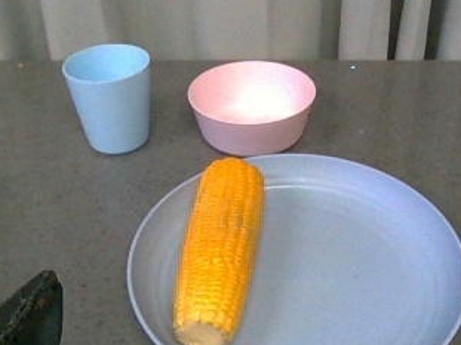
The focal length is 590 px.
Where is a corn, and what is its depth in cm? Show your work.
Pixel: (218, 250)
Edge pixels: (182, 247), (254, 262)
Apparent size = sqrt((254 - 182)^2 + (262 - 247)^2) = 74 px
Real size ≈ 4.8 cm
Distance = focal length * real size / apparent size = 590 * 4.8 / 74 = 38.3 cm
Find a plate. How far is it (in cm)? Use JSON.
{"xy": [359, 280], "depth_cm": 40.8}
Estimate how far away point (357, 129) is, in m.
0.586
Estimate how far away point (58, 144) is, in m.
0.570
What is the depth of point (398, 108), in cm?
62.1
